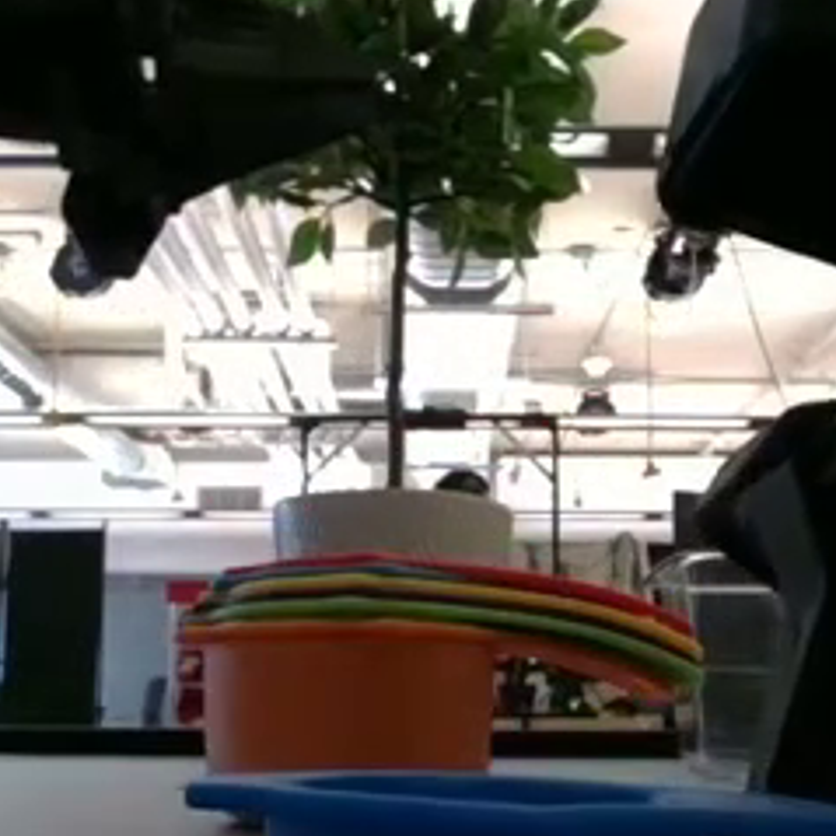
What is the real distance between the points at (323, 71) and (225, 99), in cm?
3.4
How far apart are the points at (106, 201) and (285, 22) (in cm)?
10.2
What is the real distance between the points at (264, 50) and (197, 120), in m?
0.046
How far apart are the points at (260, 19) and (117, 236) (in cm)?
10.3
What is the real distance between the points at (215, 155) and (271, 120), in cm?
2.4
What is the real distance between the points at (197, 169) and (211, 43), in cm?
4.6
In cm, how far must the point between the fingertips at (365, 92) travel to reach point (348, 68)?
1.8
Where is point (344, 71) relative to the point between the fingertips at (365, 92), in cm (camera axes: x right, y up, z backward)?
-0.6, -0.1, 1.9
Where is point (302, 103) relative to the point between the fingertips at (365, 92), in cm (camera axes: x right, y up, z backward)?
-2.3, -0.1, -0.7
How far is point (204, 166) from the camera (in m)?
0.401
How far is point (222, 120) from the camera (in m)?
0.405
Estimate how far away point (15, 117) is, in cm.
37.1
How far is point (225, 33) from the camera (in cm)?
36.9
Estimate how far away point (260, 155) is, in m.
0.405
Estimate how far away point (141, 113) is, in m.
0.403
